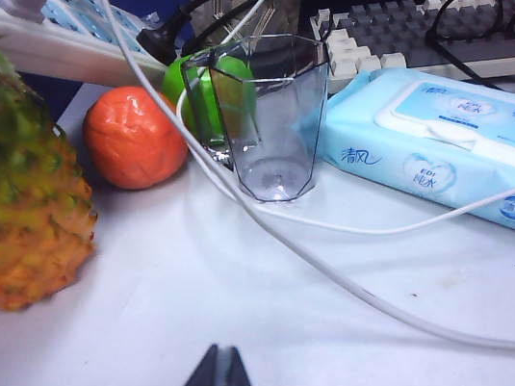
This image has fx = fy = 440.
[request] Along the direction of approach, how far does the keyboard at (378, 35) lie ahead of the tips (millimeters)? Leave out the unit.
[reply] 411
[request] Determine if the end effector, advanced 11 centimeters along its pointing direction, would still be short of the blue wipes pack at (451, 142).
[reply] Yes
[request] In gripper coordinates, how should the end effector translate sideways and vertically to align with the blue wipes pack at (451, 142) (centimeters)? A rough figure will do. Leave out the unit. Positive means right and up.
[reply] (13, -4)
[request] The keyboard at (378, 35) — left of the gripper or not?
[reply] No
